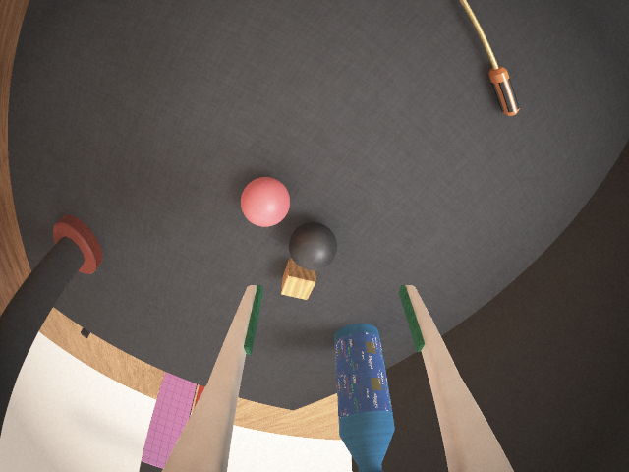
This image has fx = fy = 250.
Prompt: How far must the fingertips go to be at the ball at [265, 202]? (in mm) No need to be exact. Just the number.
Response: 83

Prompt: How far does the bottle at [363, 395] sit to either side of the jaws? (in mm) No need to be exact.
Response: right by 45

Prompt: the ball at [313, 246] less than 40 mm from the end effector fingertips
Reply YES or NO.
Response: NO.

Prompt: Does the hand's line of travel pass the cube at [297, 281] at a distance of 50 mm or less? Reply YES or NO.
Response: NO.

